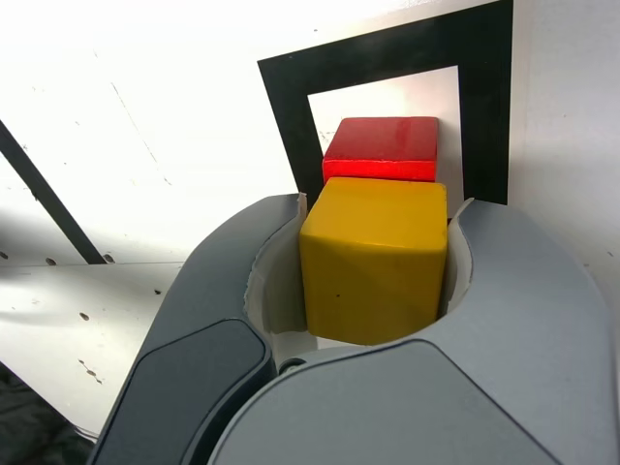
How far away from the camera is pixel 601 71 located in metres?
0.132

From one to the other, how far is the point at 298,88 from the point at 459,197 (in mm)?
88

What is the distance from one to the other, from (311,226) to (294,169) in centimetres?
8.7

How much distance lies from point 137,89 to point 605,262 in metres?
0.240

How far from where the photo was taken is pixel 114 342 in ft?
1.173

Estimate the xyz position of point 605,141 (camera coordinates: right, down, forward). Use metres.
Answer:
(0.116, -0.035, 0.145)

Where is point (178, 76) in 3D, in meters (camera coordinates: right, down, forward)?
(-0.060, -0.073, 0.175)

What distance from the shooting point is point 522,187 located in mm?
165

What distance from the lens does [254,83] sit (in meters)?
0.168

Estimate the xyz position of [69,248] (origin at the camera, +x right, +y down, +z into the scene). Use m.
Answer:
(-0.179, 0.012, 0.283)

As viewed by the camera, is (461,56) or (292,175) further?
(292,175)

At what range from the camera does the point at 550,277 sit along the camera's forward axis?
0.238 ft

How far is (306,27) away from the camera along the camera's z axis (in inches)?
5.85

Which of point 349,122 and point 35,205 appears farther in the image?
point 35,205

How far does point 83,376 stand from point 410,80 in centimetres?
46.9

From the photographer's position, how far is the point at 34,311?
1.195 feet

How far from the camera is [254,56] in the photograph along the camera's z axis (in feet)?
0.528

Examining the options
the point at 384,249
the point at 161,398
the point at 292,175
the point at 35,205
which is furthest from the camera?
the point at 35,205

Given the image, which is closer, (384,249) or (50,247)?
(384,249)

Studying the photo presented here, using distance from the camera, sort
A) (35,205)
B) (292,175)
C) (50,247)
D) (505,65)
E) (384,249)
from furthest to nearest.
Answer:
1. (50,247)
2. (35,205)
3. (292,175)
4. (505,65)
5. (384,249)

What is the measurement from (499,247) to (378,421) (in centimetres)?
4.9

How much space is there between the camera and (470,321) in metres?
0.065

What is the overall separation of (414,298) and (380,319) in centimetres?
1.3
